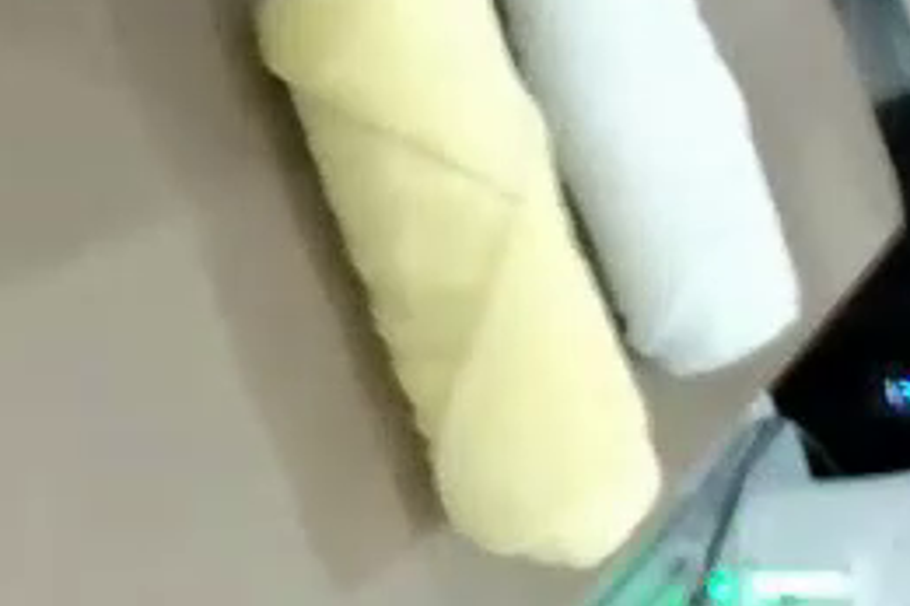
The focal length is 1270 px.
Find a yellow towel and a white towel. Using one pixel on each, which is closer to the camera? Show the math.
Yellow towel: at (425, 131), depth ≈ 40.9 cm
White towel: at (628, 75), depth ≈ 53.1 cm
Comparison: 40.9 < 53.1
Answer: yellow towel
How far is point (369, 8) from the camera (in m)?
0.41
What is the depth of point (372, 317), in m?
0.46
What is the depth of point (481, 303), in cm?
41.7
